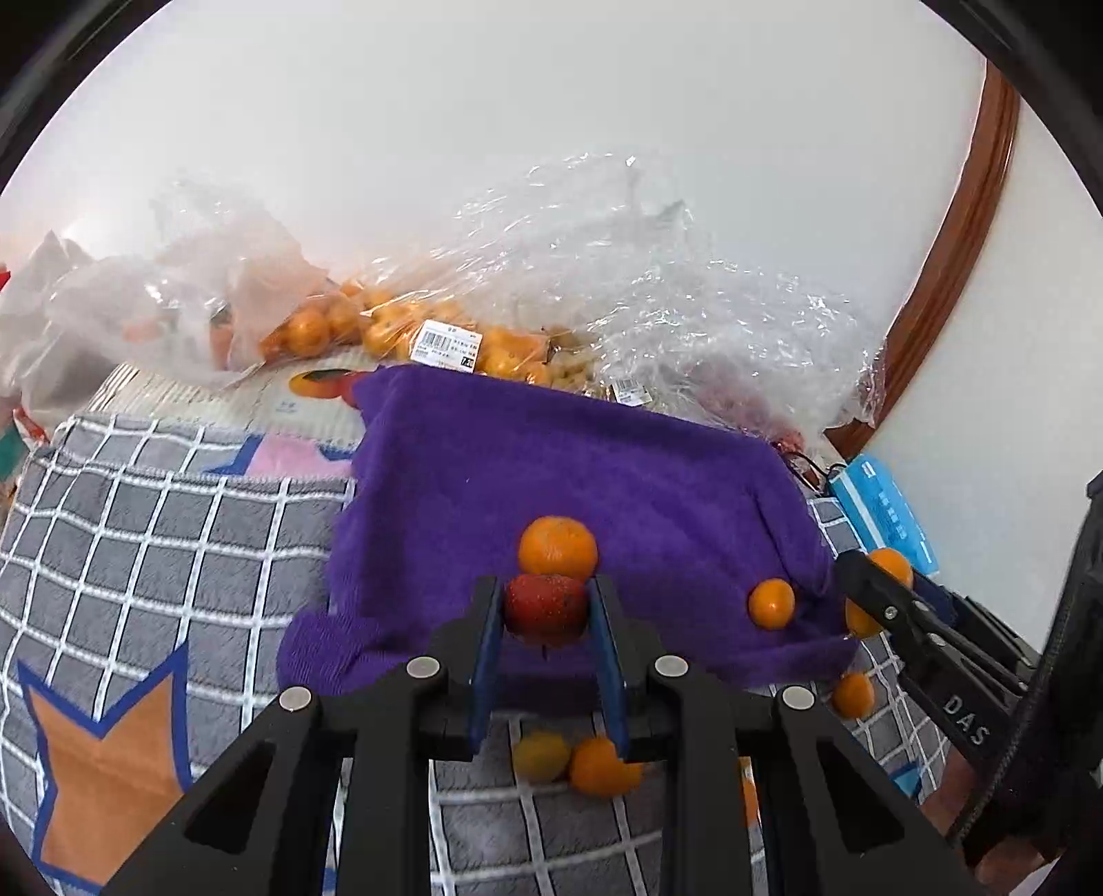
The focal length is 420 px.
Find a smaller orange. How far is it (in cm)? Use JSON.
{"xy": [771, 604], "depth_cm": 23.6}
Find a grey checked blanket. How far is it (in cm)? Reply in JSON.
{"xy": [197, 552], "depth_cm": 16.6}
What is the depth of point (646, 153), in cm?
30.9
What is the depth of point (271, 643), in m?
0.153
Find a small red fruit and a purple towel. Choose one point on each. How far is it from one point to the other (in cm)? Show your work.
Small red fruit: pixel (545, 611), depth ≈ 10.8 cm
Purple towel: pixel (691, 511), depth ≈ 30.4 cm
Offset in the image plane ≈ 11.0 cm
Depth offset = 30.4 - 10.8 = 19.6 cm
Distance = sqrt(offset in the image plane^2 + depth offset^2) = sqrt(11.0^2 + 19.6^2) = 22.5 cm
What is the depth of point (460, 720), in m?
0.067
